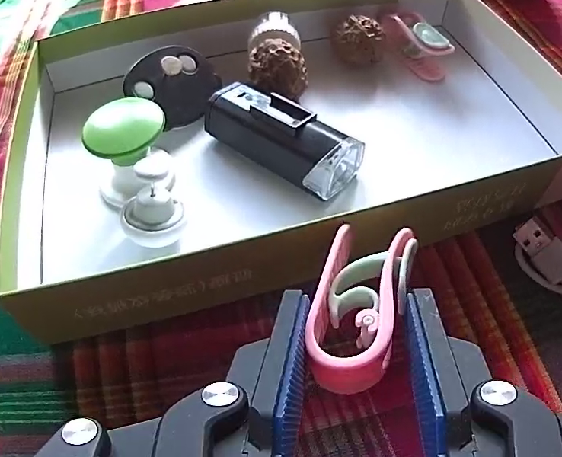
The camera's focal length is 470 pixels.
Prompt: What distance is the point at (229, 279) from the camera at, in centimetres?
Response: I'd estimate 14.7 cm.

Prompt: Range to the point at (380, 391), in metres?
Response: I'd estimate 0.143 m.

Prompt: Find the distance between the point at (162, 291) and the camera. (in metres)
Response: Approximately 0.142 m.

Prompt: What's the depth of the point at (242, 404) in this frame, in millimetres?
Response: Estimated at 81 mm.

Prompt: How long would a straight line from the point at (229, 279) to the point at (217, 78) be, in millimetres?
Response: It comes to 111 mm.

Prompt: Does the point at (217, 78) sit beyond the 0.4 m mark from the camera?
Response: no

